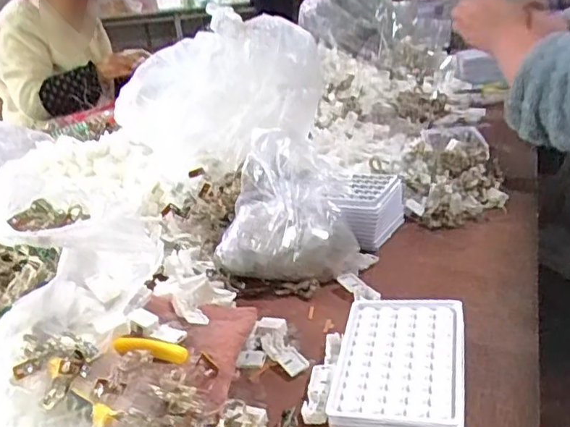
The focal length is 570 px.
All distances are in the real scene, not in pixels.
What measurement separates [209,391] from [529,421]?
0.232m

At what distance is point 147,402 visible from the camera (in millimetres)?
412

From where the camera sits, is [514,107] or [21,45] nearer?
[514,107]

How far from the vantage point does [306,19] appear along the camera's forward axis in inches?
66.43

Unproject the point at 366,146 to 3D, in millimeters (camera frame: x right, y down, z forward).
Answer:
(141, -116, 975)

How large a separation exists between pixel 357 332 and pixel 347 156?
1.591ft

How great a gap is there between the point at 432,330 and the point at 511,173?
0.427m

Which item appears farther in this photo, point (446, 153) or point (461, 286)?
point (446, 153)

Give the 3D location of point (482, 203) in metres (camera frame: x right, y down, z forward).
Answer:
(0.252, -0.013, 0.720)

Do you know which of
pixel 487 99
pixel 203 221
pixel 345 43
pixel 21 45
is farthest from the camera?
pixel 21 45

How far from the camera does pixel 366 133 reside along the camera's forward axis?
1.027 m

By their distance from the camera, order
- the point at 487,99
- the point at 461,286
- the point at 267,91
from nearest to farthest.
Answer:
the point at 461,286 < the point at 267,91 < the point at 487,99

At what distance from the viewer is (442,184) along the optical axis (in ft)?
2.419

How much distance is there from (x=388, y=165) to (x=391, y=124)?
181 millimetres

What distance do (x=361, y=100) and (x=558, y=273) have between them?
517mm

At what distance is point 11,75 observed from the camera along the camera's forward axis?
5.969 ft

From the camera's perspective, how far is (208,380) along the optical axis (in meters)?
0.430

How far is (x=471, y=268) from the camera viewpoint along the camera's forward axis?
60.3 centimetres

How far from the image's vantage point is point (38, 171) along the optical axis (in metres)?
0.922

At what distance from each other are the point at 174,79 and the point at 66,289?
430 mm

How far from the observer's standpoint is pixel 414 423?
1.280 feet

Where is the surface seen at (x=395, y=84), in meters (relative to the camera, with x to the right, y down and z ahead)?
(0.246, -0.288, 1.261)
